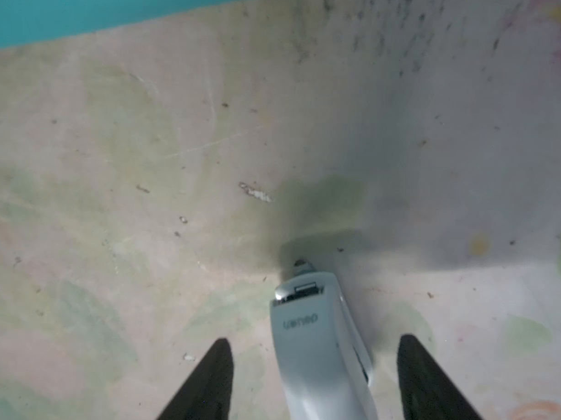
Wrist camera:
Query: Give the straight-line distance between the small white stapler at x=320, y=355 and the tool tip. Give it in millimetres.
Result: 7 millimetres.
